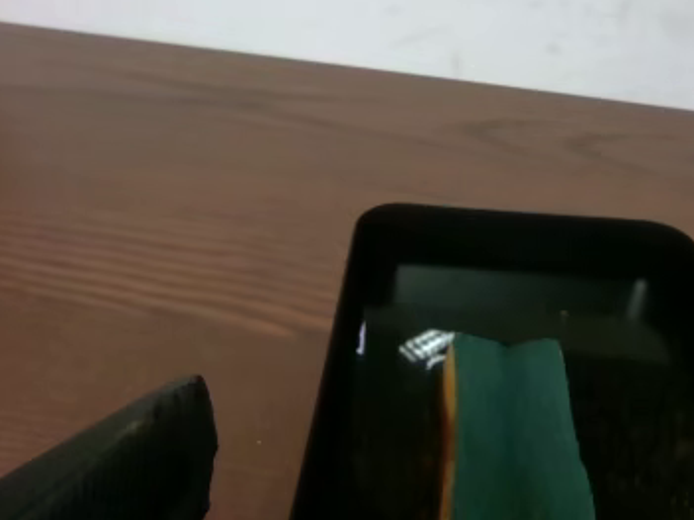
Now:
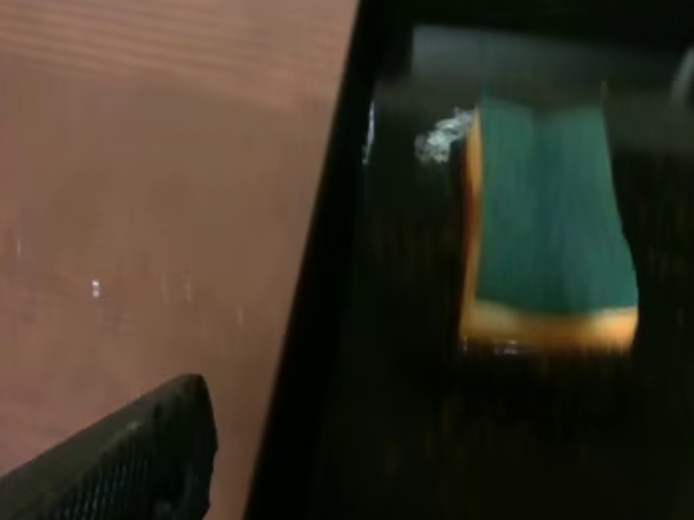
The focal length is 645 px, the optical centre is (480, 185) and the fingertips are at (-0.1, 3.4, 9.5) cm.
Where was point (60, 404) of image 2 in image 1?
out of view
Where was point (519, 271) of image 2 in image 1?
[488, 497]
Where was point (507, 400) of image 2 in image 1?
out of view
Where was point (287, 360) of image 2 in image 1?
out of view
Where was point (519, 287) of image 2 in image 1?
[488, 512]
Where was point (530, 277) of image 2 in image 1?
[498, 502]
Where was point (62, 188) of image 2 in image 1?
[73, 421]
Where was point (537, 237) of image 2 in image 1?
[504, 462]
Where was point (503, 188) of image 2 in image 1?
[474, 416]
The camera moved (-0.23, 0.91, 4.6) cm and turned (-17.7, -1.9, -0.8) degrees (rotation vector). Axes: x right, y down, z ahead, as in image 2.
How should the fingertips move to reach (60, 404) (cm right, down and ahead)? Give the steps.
Match in image 1: out of view, so can't triangulate
Depth: about 19.3 cm
Right of the camera: about -12.7 cm
Down from the camera: about 6.7 cm
From the fingertips = (right, down, depth) - fingertips = (-12.7, 6.7, 19.3) - (-0.1, 3.4, 9.5) = (-12.6, 3.3, 9.8) cm
Would closing now pinch that exact spot? no
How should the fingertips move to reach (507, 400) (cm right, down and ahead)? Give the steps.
Match in image 1: out of view, so can't triangulate
Depth: about 20.5 cm
Right of the camera = (x - centre x) * depth / focal length = (507 - 480) * 20.5 / 645 = 0.9 cm
Down from the camera = (y - centre y) * depth / focal length = (400 - 185) * 20.5 / 645 = 6.8 cm
From the fingertips = (right, down, depth) - fingertips = (0.9, 6.8, 20.5) - (-0.1, 3.4, 9.5) = (1.0, 3.4, 11.0) cm
Would closing now pinch that exact spot? no
